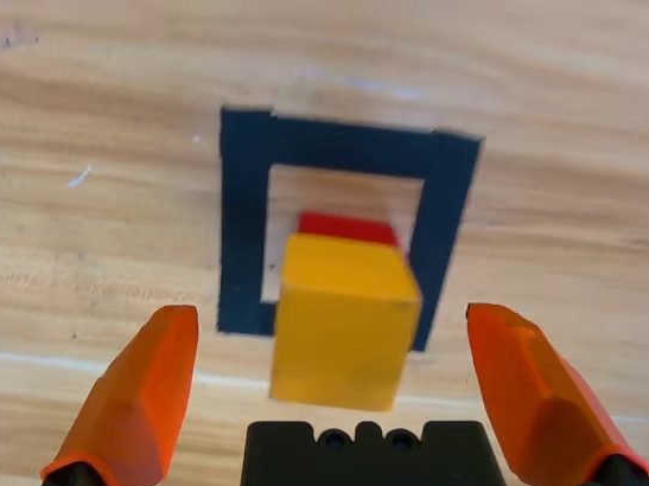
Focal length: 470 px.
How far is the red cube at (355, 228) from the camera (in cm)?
19.9
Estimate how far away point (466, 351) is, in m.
0.228
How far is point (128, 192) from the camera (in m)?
0.195
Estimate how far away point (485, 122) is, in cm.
17.8
